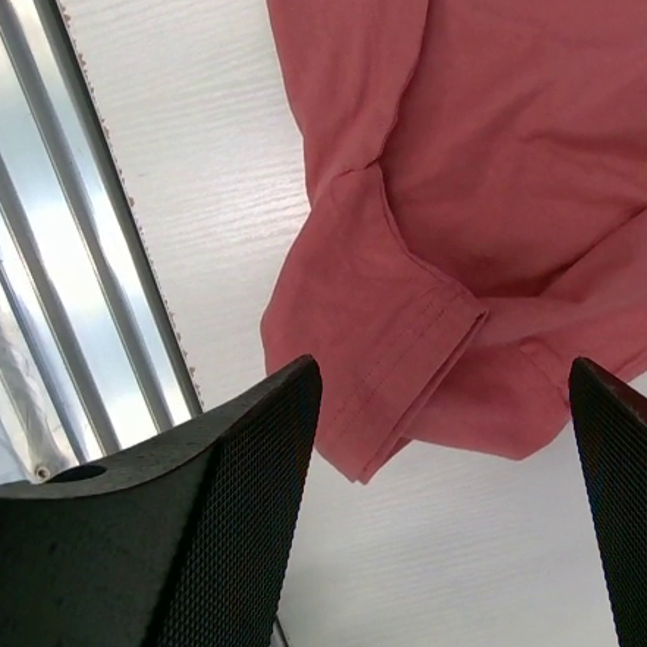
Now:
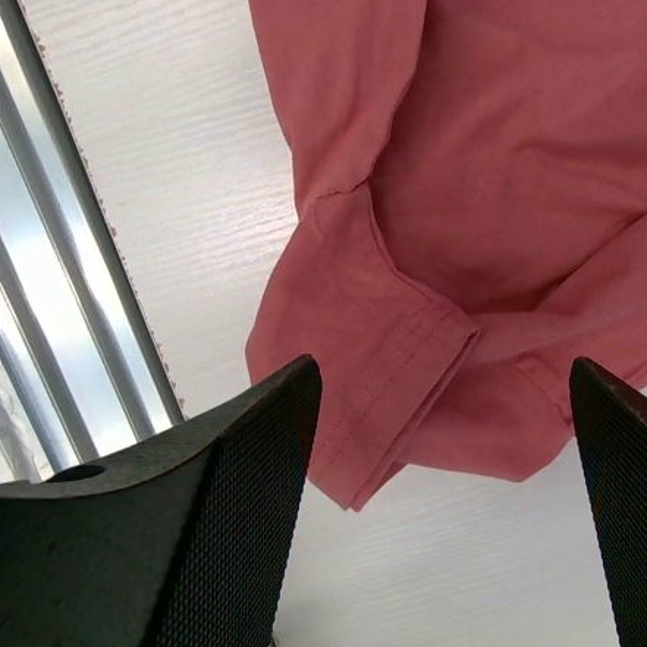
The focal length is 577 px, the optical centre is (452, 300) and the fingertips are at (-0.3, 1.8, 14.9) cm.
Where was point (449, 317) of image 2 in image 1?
[458, 299]
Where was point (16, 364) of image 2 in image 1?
[32, 327]
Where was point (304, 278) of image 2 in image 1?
[319, 256]
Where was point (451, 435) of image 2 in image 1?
[455, 413]
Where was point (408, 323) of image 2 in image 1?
[419, 303]
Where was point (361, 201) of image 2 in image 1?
[374, 181]
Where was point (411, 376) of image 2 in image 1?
[420, 354]
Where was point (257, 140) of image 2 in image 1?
[275, 117]
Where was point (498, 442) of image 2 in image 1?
[499, 422]
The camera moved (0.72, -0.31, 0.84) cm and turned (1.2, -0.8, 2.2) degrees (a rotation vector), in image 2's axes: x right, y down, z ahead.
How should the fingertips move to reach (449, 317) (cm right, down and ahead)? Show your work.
Same point in image 1: (458, 299)
Lens distortion: small
With the camera's turn undone = (458, 299) rotated by (-1.2, 0.8, -2.2) degrees = (466, 311)
Disparity in x = 466 - 449 = 17 px
Pixels from centre = 466 - 452 = 14 px
Depth = (focal length · move right - pixels from centre · move ahead) / disparity = (577 · 0.72 - 14 · 0.84) / 17 = (415.44 - 11.76) / 17 = 403.68 / 17 = 23.7 cm
Right of the camera = (x - centre x) · depth / focal length = (449 - 452) · 23.7 / 577 = -0.1 cm
Down from the camera = (y - centre y) · depth / focal length = (317 - 300) · 23.7 / 577 = 0.7 cm
Offset = (right, down, depth) - fingertips = (-0.1, 0.7, 23.7) - (-0.3, 1.8, 14.9) = (0.2, -1.1, 8.8) cm
Between the fingers? no
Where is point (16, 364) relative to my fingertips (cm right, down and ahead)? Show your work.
Same point in image 1: (32, 327)
Lens distortion: small
With the camera's turn undone = (32, 327) rotated by (-1.2, 0.8, -2.2) degrees = (45, 355)
Disparity in x = 45 - 16 = 29 px
Pixels from centre = 45 - 452 = -407 px
Depth = (focal length · move right - pixels from centre · move ahead) / disparity = (577 · 0.72 - (-407) · 0.84) / 29 = (415.44 - (-341.88)) / 29 = 757.32 / 29 = 26.1 cm
Right of the camera ≈ -20.0 cm
Down from the camera ≈ 2.9 cm
Offset = (right, down, depth) - fingertips = (-20.0, 2.9, 26.1) - (-0.3, 1.8, 14.9) = (-19.7, 1.1, 11.2) cm
Between the fingers? no
